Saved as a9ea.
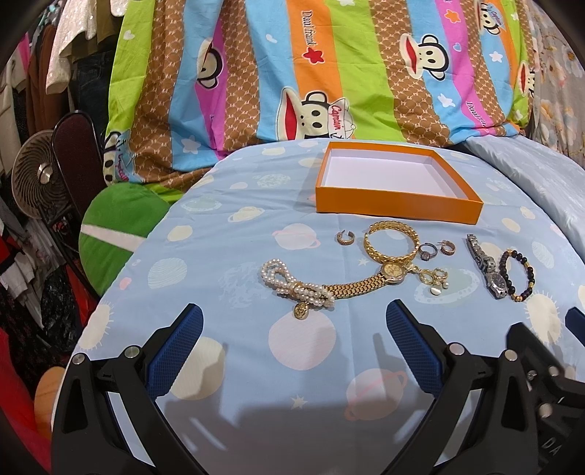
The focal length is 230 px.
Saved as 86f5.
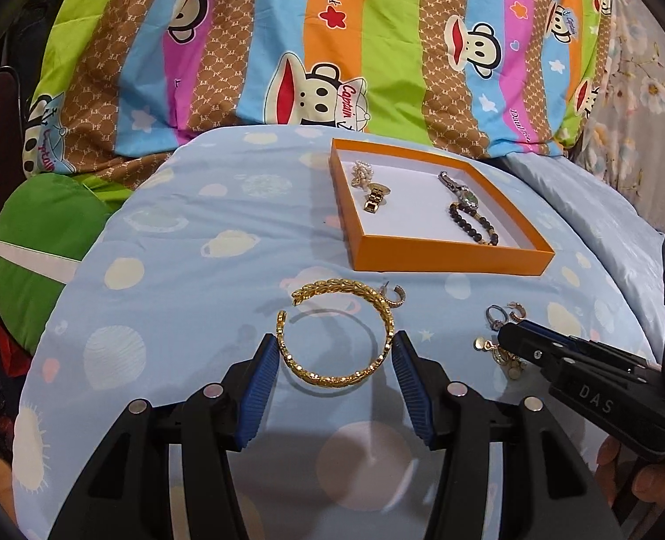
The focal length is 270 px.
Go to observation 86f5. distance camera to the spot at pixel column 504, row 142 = 0.504 meters
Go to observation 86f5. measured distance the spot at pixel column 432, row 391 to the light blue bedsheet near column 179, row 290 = 0.158 meters
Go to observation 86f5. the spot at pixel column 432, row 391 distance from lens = 0.074 meters
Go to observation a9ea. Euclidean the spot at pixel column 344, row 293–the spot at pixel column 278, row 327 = 0.057 meters
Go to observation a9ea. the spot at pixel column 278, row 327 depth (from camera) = 0.154 meters
